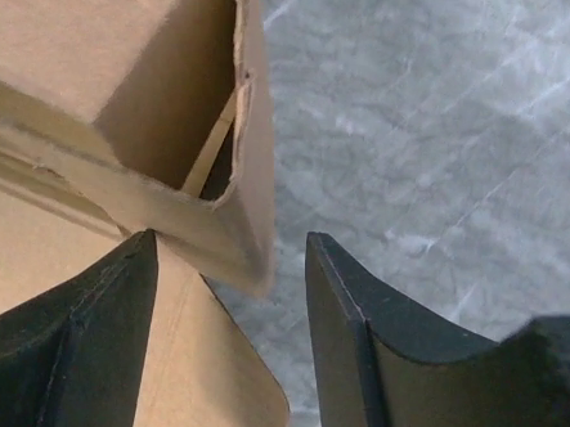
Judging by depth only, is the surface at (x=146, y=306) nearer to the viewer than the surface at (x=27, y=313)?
no
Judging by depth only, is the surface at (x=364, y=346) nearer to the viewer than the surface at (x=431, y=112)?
yes
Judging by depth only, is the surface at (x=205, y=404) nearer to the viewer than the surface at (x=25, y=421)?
no
